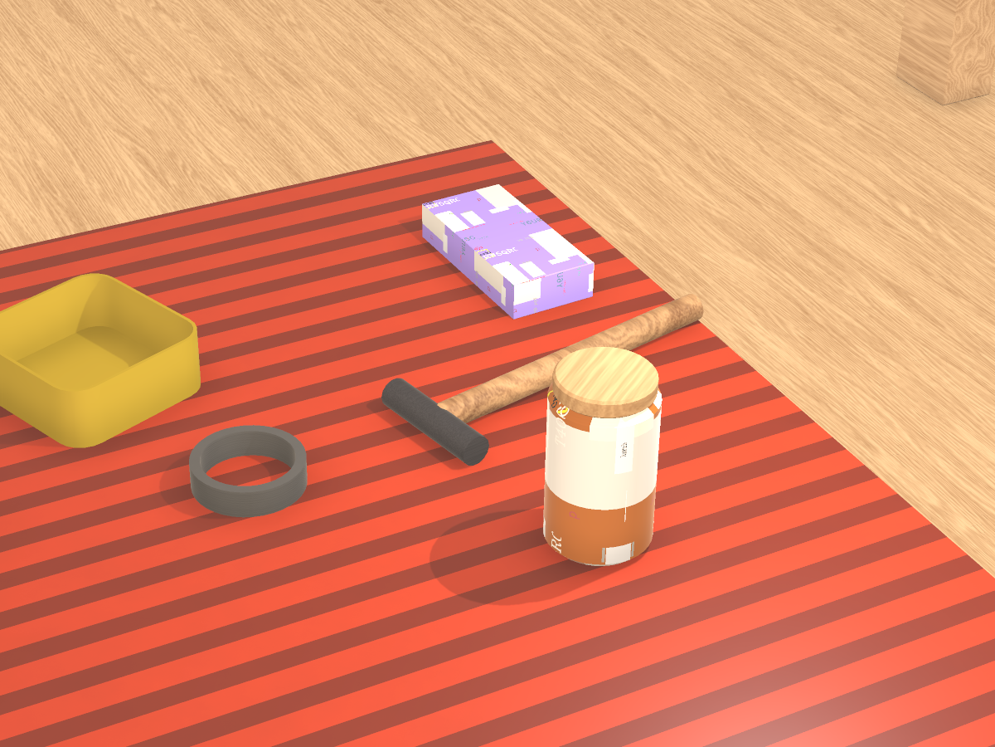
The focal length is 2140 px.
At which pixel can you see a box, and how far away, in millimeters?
(507, 251), 1957 millimeters

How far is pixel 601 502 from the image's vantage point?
5.207 ft

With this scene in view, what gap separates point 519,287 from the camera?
1.91 meters

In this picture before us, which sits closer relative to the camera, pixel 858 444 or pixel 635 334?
pixel 635 334

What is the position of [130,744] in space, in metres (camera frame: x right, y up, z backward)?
(-0.250, -0.252, -1.454)

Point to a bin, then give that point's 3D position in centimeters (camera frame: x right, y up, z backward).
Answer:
(89, 350), at (-35.6, 2.0, -186.7)

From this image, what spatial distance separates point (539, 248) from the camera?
1962mm

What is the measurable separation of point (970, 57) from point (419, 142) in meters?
1.12

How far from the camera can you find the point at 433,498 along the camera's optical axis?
169.7 centimetres

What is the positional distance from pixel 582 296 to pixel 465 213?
0.15 metres

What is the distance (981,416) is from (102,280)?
1.85m

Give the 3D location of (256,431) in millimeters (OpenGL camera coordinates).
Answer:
(-195, -47, -1730)

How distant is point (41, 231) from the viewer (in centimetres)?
380.3

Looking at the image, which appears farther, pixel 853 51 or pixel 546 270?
pixel 853 51

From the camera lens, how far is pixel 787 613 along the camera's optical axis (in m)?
1.58

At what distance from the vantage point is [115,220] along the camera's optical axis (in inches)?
151.30

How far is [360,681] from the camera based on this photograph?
151.2 cm

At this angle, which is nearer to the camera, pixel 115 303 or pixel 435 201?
pixel 115 303

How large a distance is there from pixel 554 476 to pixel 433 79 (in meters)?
2.85
